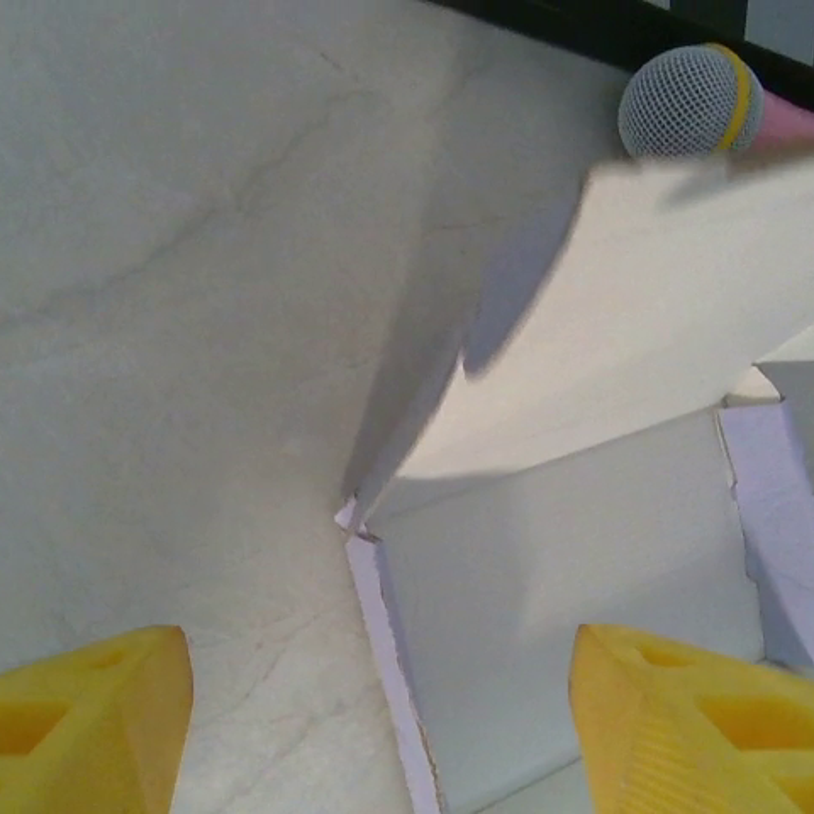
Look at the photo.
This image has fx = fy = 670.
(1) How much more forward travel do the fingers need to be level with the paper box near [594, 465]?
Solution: ~18.5cm
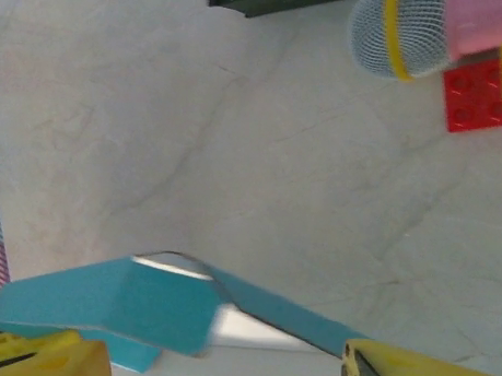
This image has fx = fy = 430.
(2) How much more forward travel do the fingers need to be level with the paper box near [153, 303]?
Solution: ~3.8cm
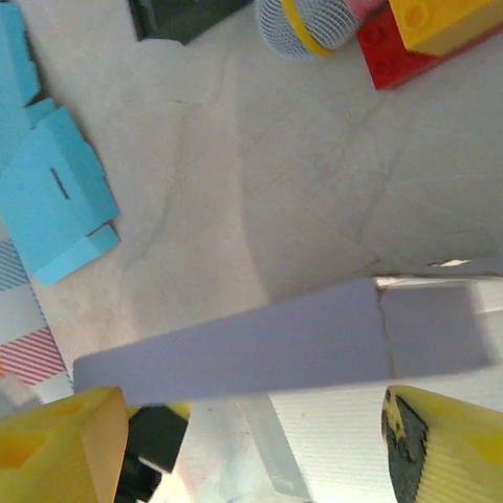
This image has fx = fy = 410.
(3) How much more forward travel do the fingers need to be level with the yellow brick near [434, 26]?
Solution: ~10.0cm
